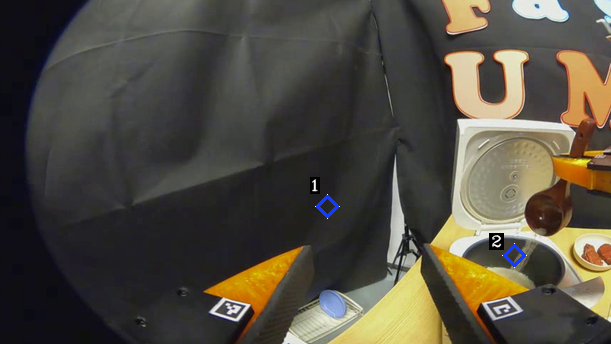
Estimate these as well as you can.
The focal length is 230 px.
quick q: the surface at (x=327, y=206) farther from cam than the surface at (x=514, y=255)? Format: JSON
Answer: {"result": true}
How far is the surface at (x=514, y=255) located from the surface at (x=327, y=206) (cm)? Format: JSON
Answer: {"result_cm": 59.6}
